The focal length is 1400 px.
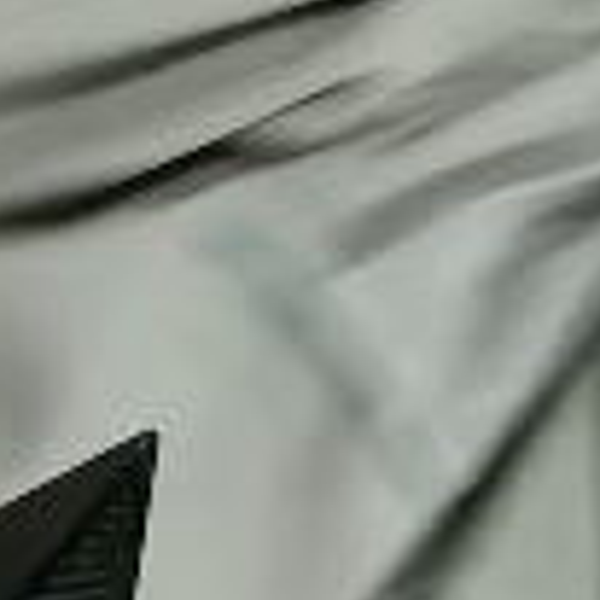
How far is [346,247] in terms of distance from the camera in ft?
1.062

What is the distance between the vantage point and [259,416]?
0.321 m

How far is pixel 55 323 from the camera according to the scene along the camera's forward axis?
0.996 feet

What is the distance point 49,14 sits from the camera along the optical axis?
0.295 meters

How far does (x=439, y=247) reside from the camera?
0.331 metres

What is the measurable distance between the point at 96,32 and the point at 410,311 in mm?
97

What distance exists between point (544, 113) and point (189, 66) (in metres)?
0.088

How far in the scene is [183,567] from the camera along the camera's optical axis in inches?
12.62

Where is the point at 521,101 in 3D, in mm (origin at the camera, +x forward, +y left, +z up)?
(333, -53, 48)

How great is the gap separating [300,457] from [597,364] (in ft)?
0.267

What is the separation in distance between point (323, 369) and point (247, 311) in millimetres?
23

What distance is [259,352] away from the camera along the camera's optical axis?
0.320 m

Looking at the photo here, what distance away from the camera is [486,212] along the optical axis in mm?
334

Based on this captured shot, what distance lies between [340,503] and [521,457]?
4.9 cm

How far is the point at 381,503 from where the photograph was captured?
334 mm

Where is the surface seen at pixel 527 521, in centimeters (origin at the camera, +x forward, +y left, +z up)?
(35.0, -5.7, -5.6)

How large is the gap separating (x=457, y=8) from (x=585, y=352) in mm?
91

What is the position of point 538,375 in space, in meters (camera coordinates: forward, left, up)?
(0.343, -0.059, -0.019)
